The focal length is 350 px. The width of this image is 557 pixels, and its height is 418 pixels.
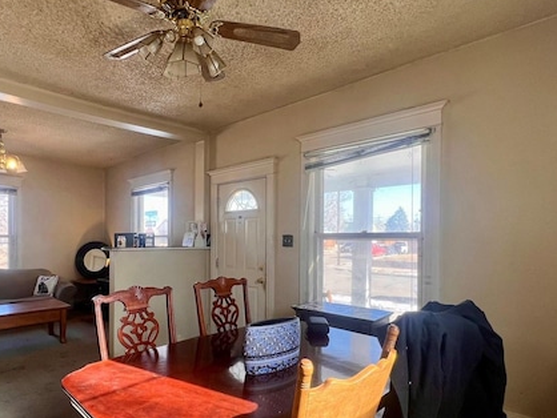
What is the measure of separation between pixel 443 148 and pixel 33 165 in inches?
235

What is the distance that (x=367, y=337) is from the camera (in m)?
2.12

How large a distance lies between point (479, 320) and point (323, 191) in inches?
79.5

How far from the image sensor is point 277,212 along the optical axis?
148 inches

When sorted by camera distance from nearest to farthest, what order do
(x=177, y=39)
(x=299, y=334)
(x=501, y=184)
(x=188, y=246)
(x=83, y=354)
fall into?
1. (x=299, y=334)
2. (x=177, y=39)
3. (x=501, y=184)
4. (x=83, y=354)
5. (x=188, y=246)

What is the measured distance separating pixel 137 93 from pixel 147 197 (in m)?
2.54

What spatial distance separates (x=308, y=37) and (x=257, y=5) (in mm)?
506

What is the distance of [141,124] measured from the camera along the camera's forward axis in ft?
12.7

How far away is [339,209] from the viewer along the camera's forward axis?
3.36m

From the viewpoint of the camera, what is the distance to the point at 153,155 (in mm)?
5318

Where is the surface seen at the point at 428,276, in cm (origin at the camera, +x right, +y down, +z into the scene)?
(110, 53, 276)

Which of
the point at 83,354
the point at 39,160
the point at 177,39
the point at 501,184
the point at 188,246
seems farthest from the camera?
the point at 39,160

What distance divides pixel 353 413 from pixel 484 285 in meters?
2.13

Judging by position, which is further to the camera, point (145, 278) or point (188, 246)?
point (188, 246)

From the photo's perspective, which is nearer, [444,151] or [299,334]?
[299,334]

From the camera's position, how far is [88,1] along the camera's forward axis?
2.00 metres

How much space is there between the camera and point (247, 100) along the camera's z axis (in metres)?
3.63

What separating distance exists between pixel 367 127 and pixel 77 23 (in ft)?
7.56

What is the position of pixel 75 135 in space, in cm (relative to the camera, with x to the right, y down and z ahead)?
(-275, -98, 440)

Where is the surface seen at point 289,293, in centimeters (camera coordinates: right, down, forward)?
(9, 89, 356)

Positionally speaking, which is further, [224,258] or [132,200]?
[132,200]

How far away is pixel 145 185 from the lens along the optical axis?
541cm

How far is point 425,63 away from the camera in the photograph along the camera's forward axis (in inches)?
117
